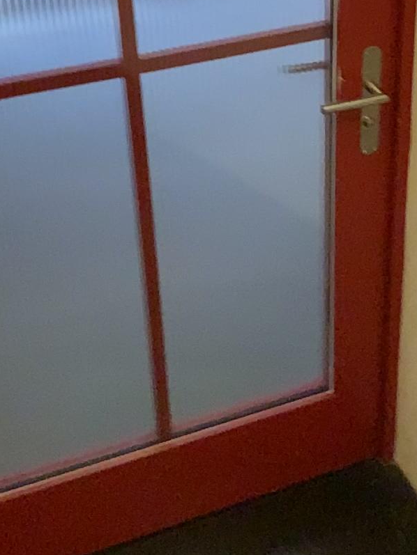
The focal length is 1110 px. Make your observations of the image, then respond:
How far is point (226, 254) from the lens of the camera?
10.8 feet

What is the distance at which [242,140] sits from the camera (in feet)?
11.2

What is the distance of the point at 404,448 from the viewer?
2446mm

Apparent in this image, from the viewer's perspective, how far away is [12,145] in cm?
382

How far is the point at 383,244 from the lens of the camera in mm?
2250

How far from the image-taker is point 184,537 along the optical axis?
250cm

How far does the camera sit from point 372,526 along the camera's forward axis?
8.18 feet

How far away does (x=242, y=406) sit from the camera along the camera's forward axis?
251 centimetres

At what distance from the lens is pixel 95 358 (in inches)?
118
